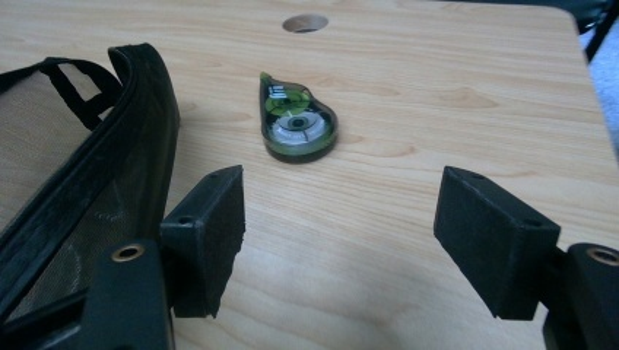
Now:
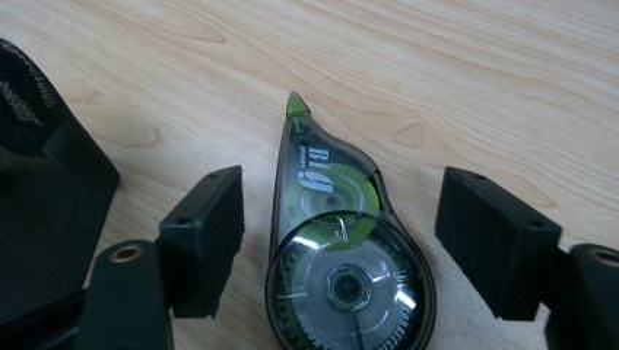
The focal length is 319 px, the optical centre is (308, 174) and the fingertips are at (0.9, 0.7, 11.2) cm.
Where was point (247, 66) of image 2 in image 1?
[236, 72]
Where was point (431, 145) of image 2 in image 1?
[338, 84]
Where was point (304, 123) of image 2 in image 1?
[269, 80]
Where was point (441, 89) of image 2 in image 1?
[340, 63]
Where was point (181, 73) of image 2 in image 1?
[201, 81]
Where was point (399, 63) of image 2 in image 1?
[316, 57]
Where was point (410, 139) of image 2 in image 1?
[326, 83]
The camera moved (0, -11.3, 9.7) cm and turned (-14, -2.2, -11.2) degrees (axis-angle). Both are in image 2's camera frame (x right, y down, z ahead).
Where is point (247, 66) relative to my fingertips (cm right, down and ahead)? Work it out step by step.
Same point in image 1: (236, 72)
Lens distortion: small
Corrected for the turn = (236, 72) rotated by (14, 2.2, 11.2) degrees = (272, -35)
Parallax in y = -35 − 66 = -101 px
Pixels from centre = -35 − 174 = -209 px
Depth = (focal length × move down − pixels from centre × move ahead) / parallax = (319 × (-11.3) − (-209) × 9.7) / (-101) = (-3604.7 − (-2027.3)) / (-101) = -1577.4 / (-101) = 15.6 cm
Right of the camera = (x − centre x) × depth / focal length = (247 − 308) × 15.6 / 319 = -3.0 cm
Down from the camera = (y − centre y) × depth / focal length = (66 − 174) × 15.6 / 319 = -5.3 cm
Offset = (right, down, depth) − fingertips = (-3.0, -5.3, 15.6) − (0.9, 0.7, 11.2) = (-3.9, -6.0, 4.4) cm
Is that point where the fingertips would close? no
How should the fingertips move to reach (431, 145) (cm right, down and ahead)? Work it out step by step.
Same point in image 1: (338, 84)
Lens distortion: small
Corrected for the turn = (338, 84) rotated by (14, 2.2, 11.2) degrees = (381, 1)
Parallax in y = 1 − 145 = -144 px
Pixels from centre = 1 − 174 = -173 px
Depth = (focal length × move down − pixels from centre × move ahead) / parallax = (319 × (-11.3) − (-173) × 9.7) / (-144) = (-3604.7 − (-1678.1)) / (-144) = -1926.6 / (-144) = 13.4 cm
Right of the camera = (x − centre x) × depth / focal length = (431 − 308) × 13.4 / 319 = 5.2 cm
Down from the camera = (y − centre y) × depth / focal length = (145 − 174) × 13.4 / 319 = -1.2 cm
Offset = (right, down, depth) − fingertips = (5.2, -1.2, 13.4) − (0.9, 0.7, 11.2) = (4.3, -1.9, 2.2) cm
Is that point where the fingertips would close? no
